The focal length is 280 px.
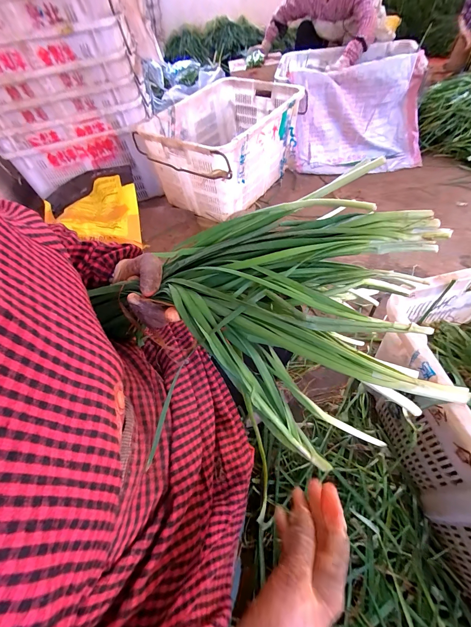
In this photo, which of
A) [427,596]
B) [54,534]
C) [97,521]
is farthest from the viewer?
[427,596]

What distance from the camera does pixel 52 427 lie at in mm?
181

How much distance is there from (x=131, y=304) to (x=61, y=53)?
1306 mm

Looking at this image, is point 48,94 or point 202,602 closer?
point 202,602

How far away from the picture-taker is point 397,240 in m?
0.247

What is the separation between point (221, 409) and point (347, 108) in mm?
1660

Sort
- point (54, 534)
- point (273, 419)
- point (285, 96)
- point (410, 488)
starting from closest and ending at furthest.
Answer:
point (54, 534) < point (273, 419) < point (410, 488) < point (285, 96)

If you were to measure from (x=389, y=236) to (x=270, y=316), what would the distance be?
127 millimetres

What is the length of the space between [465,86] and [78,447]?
228.0 cm

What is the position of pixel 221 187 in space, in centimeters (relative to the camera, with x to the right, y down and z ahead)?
(-5.6, -51.3, 113.2)

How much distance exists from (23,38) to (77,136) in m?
0.323

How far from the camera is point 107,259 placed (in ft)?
1.226

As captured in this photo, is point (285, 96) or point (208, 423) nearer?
point (208, 423)

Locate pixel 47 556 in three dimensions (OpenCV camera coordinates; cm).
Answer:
(-10.2, 13.2, 15.1)

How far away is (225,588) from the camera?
376mm

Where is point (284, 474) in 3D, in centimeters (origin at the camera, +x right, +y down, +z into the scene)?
(11.2, 37.1, 63.8)

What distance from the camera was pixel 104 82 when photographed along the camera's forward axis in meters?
1.127

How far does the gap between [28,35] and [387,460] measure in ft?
5.790

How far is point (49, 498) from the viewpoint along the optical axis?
0.161 meters

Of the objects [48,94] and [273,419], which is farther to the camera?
[48,94]

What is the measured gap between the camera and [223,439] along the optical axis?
16.61 inches

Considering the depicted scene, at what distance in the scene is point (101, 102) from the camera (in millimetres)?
1174

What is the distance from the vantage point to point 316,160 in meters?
1.540
